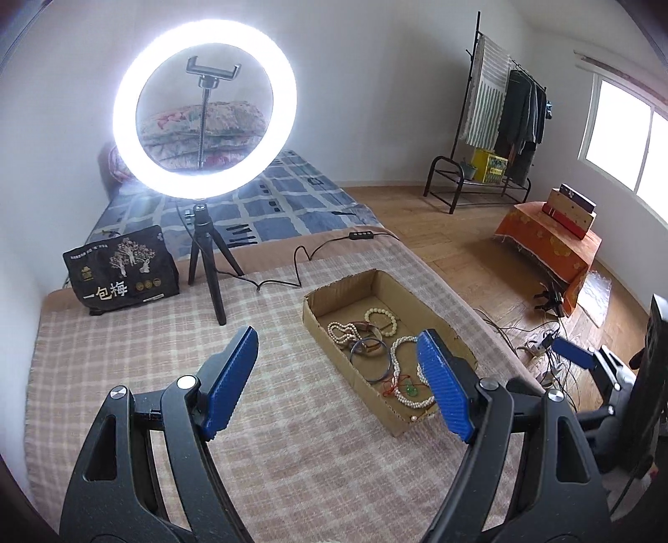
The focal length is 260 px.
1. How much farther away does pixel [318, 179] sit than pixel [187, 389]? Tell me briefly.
From the viewpoint, pixel [318, 179] is farther than pixel [187, 389] by approximately 102.5cm.
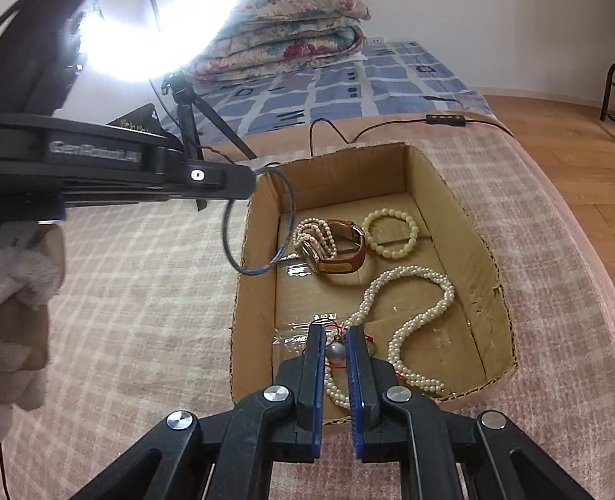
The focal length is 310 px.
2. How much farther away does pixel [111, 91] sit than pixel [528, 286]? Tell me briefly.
From the viewpoint, pixel [111, 91] is farther than pixel [528, 286] by approximately 52.6cm.
